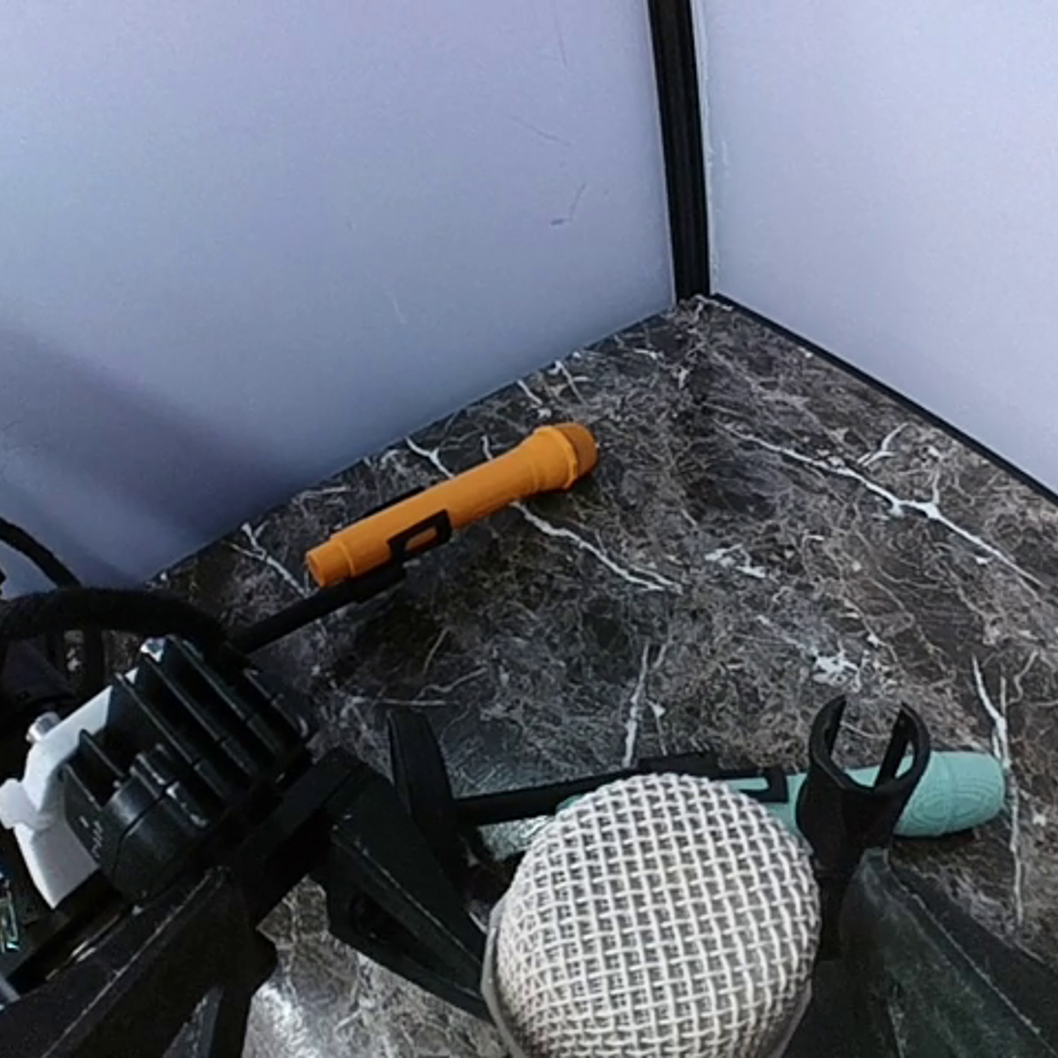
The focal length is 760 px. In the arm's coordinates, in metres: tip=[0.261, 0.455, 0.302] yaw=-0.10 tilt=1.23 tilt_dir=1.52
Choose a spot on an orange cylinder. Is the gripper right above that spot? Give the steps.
Orange cylinder: pixel (457, 501)
Where the gripper would land: (548, 913)
Gap right in the picture: about -0.093 m
Gap up in the picture: about 0.346 m
Picture right, in the arm's axes = (cos(yaw), sin(yaw)) = (cos(-0.10), sin(-0.10)) = (0.995, -0.100)
Picture up, in the arm's axes = (-sin(yaw), cos(yaw)) = (0.100, 0.995)
Move = gap right * picture right + gap up * picture up = -0.093 * (0.995, -0.100) + 0.346 * (0.100, 0.995) = (-0.058, 0.354) m
New position = tip + move = (0.261, 0.455) + (-0.058, 0.354) = (0.203, 0.809) m
Length of the move = sqrt((-0.058)^2 + 0.354^2) = 0.359 m
Lined up (within 0.02 m)? 0.359 >= 0.02, so no
